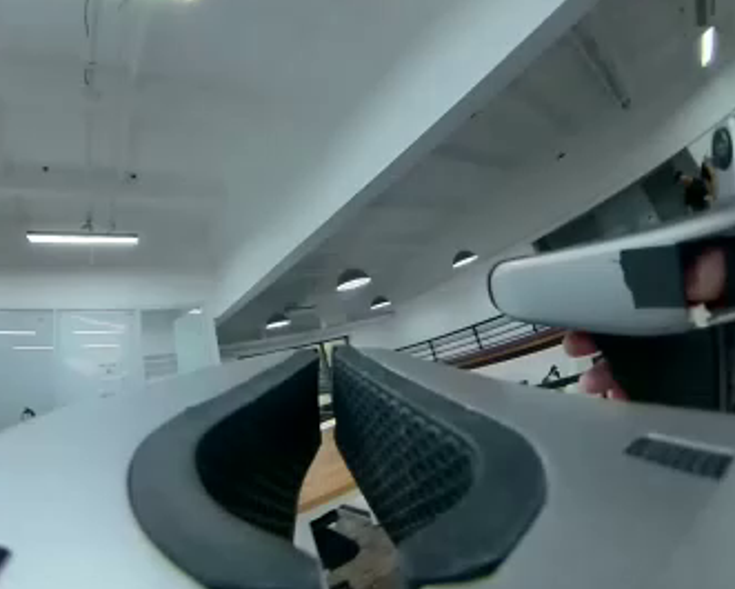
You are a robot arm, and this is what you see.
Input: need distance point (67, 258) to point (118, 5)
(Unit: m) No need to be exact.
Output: 3.3 m
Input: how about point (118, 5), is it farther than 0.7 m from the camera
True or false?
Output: True
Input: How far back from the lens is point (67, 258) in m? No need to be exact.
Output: 3.3 m
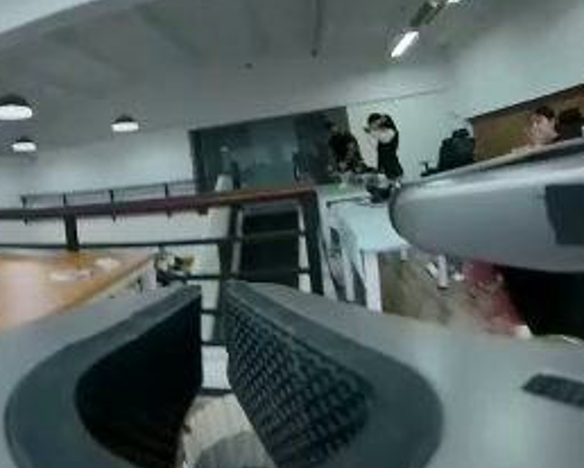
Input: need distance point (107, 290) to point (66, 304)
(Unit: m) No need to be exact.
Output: 0.2 m
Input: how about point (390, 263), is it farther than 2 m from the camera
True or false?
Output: True
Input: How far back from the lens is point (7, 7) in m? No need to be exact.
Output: 1.3 m
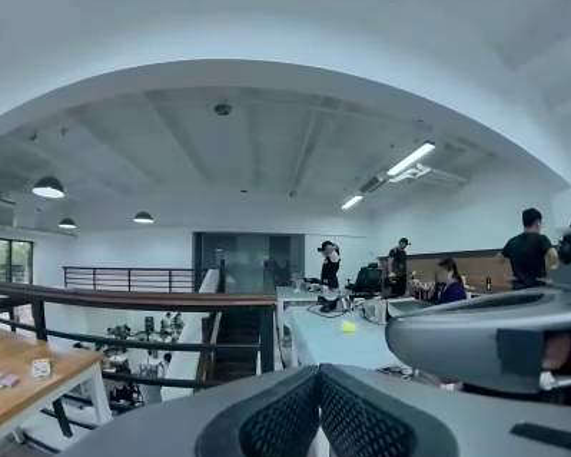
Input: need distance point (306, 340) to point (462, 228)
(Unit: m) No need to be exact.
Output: 4.3 m
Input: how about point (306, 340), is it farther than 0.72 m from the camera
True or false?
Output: True
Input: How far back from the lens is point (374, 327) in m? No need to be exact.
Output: 1.1 m
